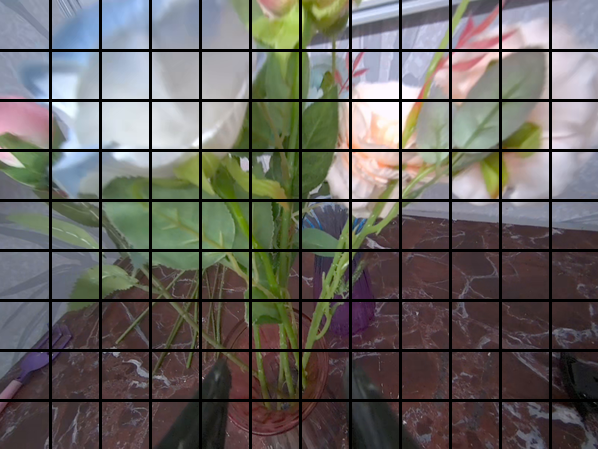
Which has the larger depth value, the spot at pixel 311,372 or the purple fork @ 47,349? purple fork @ 47,349
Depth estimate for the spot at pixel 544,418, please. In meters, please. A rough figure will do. 0.33
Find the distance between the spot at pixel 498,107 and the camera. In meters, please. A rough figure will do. 0.10
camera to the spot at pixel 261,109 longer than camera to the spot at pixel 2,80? Nope
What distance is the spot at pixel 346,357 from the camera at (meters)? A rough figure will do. 0.42
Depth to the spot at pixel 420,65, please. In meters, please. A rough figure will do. 0.47
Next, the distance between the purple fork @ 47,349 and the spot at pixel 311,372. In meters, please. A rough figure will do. 0.65
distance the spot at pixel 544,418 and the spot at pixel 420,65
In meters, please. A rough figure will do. 0.52
